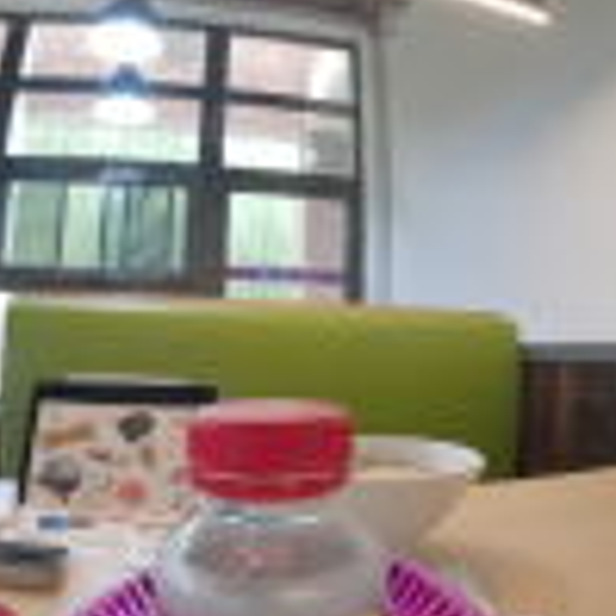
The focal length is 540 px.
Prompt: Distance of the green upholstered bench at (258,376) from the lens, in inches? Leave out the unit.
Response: 49

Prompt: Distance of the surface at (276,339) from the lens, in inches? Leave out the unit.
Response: 49

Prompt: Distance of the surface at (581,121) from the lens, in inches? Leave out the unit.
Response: 58

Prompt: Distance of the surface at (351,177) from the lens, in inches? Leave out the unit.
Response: 133

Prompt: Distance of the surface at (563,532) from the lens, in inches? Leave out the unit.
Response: 20

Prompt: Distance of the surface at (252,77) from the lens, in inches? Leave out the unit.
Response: 127

